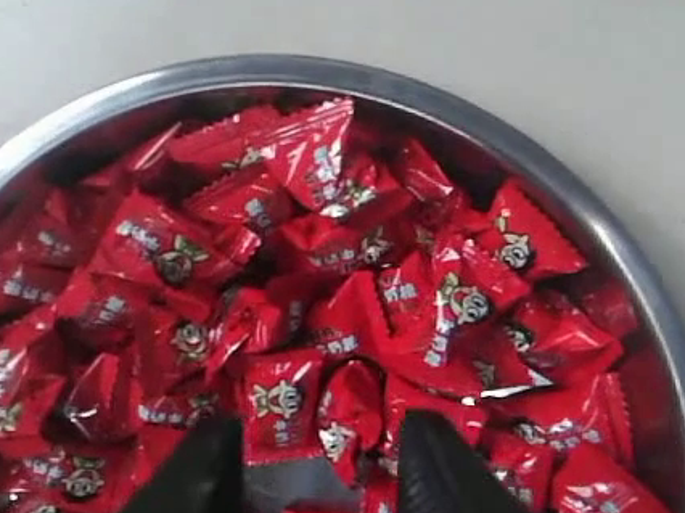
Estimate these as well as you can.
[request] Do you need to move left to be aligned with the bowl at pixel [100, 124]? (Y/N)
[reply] Y.
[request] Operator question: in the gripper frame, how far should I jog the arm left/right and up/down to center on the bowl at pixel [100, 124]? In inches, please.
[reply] To line the gripper up with the bowl at pixel [100, 124] in its own frame, it should move 2.3 inches to the left and 1.2 inches up.
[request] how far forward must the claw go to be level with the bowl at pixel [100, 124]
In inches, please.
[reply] Projected onto the approach axis, the distance from the fingertips to the bowl at pixel [100, 124] comes to 4.4 inches.
